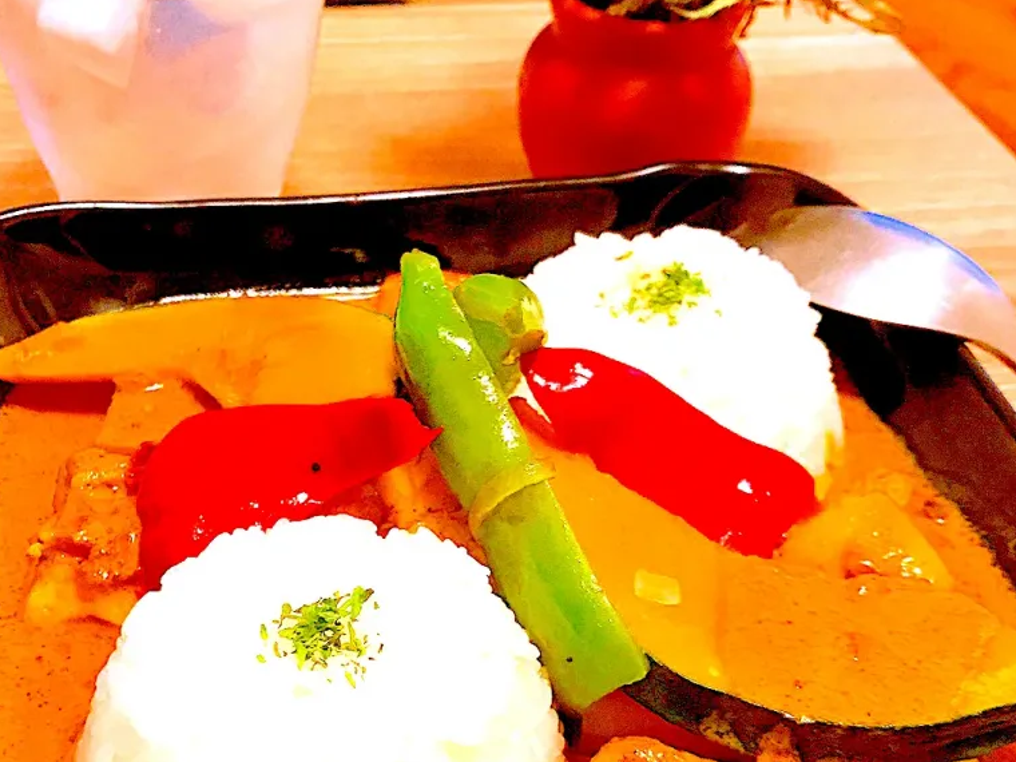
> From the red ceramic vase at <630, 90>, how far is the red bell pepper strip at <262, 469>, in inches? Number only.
6.3
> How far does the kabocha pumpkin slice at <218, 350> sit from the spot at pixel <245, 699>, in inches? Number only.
4.1
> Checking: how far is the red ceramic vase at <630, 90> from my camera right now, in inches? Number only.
18.0
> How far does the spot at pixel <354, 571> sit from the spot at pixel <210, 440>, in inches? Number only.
1.8
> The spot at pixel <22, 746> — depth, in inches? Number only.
13.6
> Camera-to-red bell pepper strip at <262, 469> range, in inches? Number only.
14.3
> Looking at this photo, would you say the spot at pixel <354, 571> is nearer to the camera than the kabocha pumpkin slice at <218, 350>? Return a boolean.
True
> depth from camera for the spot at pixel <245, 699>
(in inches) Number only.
12.7
